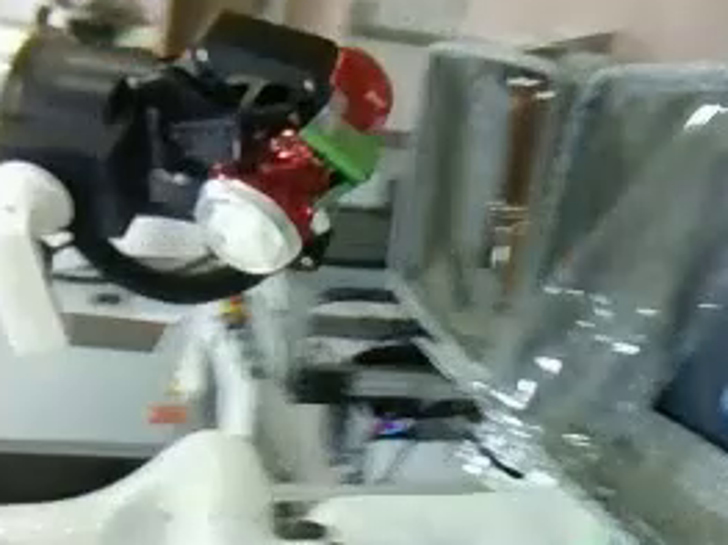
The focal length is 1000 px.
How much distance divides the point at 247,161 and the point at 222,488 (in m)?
0.496

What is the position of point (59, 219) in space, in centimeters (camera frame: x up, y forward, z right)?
(2.8, 47.2, -14.8)

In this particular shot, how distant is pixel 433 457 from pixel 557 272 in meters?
1.928

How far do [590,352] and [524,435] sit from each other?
0.089 m

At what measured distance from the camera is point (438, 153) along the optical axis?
0.922m

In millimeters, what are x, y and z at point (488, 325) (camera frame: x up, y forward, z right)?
(-42, 813, 101)

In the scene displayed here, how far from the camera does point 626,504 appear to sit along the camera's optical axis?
49.2cm

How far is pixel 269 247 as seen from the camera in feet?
1.549

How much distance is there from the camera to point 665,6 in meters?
0.649

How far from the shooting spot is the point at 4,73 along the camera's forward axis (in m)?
0.459

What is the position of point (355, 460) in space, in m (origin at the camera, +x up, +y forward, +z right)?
(-0.491, 2.604, -0.026)

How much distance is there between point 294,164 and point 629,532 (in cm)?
23.4

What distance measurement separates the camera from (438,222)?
936 mm

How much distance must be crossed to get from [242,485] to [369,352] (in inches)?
66.85

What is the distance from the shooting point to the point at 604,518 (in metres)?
0.474

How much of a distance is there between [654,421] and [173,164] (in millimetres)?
326

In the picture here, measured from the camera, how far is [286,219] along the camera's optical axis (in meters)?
0.464

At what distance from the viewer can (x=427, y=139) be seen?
0.925 meters
